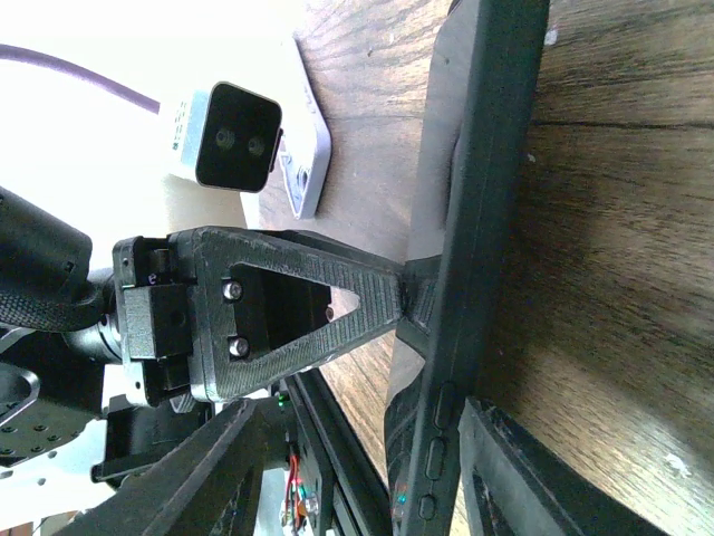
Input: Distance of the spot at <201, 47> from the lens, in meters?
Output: about 0.550 meters
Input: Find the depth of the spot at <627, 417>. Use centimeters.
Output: about 9.6 centimeters
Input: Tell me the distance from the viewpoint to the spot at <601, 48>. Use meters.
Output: about 0.097 meters
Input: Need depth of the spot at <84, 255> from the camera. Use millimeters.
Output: about 206 millimeters
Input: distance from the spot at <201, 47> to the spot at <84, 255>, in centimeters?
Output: about 44.5 centimeters
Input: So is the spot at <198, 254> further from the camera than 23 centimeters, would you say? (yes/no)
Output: no
